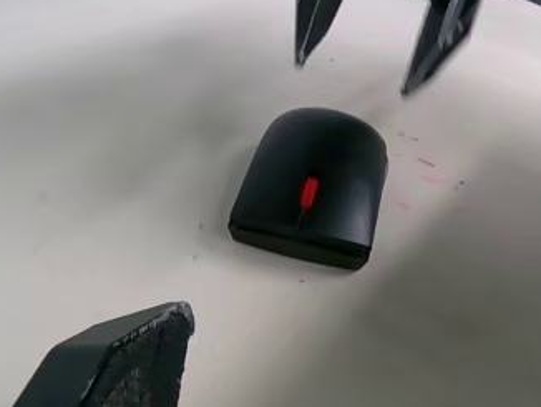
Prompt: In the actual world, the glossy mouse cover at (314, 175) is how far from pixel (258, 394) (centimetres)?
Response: About 11.0 centimetres, straight-line.

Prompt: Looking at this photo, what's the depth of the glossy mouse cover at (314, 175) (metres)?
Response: Around 0.278 metres.

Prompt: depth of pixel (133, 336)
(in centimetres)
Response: That's 8.3 centimetres.

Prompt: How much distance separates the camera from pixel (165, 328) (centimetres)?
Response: Roughly 9.3 centimetres from the viewpoint.

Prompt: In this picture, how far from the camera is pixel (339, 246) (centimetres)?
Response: Depth: 25.6 centimetres.

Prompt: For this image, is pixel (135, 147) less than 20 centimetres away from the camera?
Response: No.

